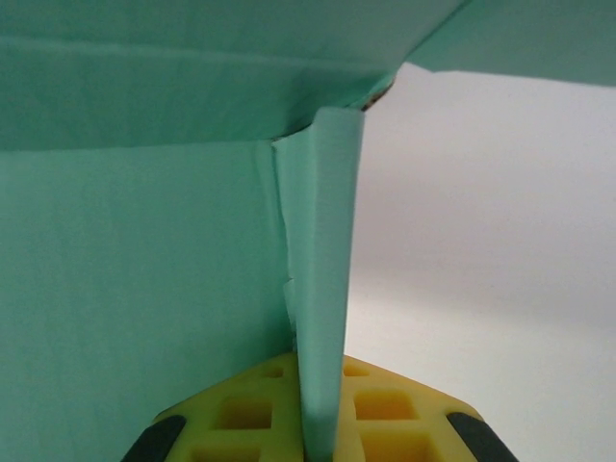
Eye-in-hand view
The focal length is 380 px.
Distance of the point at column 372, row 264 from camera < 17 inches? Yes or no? yes
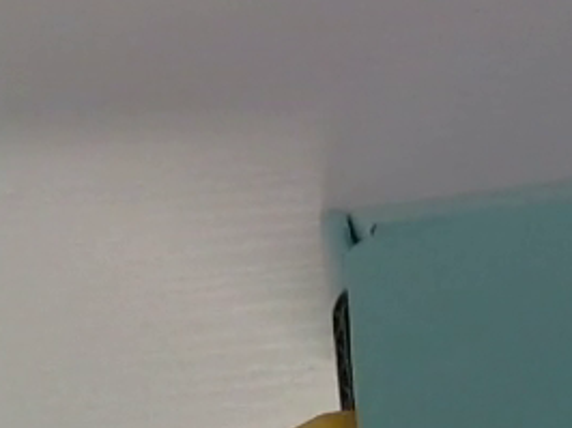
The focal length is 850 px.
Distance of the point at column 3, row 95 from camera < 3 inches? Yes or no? no
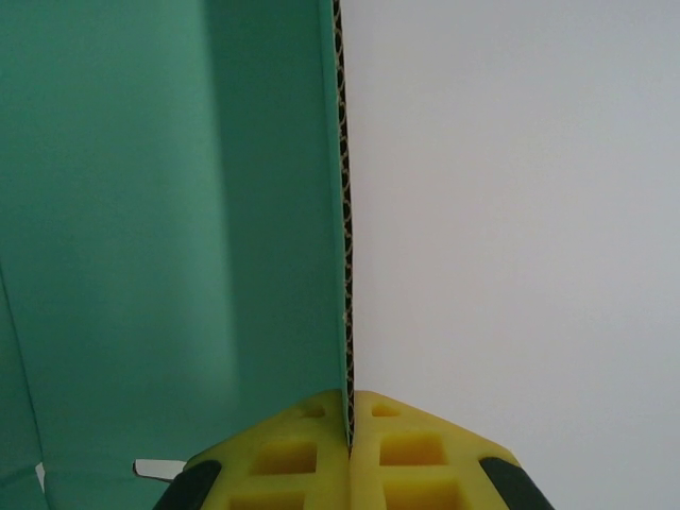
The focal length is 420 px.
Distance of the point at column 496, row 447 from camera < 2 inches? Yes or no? no
